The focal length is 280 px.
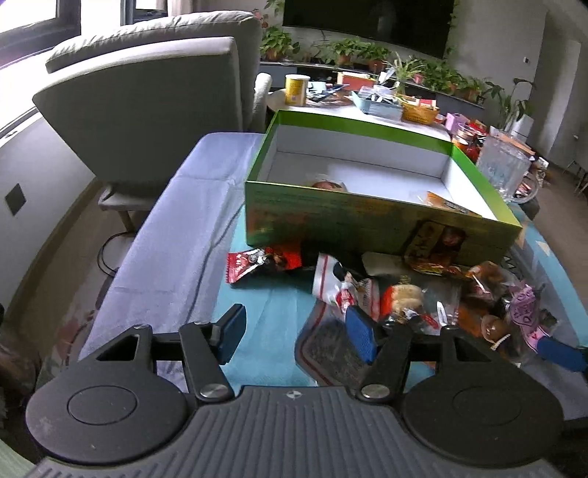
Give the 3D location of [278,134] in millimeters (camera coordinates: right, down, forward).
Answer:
(-22, -163, 380)

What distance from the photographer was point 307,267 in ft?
0.741

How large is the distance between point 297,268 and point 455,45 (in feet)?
10.131

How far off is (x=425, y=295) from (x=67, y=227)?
1.337m

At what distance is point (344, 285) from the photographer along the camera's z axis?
0.616 ft

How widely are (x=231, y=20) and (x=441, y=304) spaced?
653 millimetres

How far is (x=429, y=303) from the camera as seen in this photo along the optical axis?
18.0 centimetres

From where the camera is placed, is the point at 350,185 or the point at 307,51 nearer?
the point at 350,185

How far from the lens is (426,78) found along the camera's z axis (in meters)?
2.053

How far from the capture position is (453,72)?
1984 mm

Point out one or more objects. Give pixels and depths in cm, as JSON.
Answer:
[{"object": "green box", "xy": [368, 221], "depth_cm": 22.3}, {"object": "living-room table", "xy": [257, 298], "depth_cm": 21.5}, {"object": "grey armchair", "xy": [153, 84], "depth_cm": 45.1}, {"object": "round white table", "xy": [330, 106], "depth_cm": 96.5}]

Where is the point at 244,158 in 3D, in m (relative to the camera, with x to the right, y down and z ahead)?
(-0.071, -0.127, 0.380)

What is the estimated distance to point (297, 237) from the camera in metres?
0.242

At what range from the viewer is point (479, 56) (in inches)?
74.34

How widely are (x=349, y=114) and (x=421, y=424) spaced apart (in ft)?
3.393

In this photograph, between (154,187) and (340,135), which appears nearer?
(340,135)

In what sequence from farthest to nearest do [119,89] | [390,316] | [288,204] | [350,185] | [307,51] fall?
1. [307,51]
2. [119,89]
3. [350,185]
4. [288,204]
5. [390,316]

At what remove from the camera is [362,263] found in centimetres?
24.2
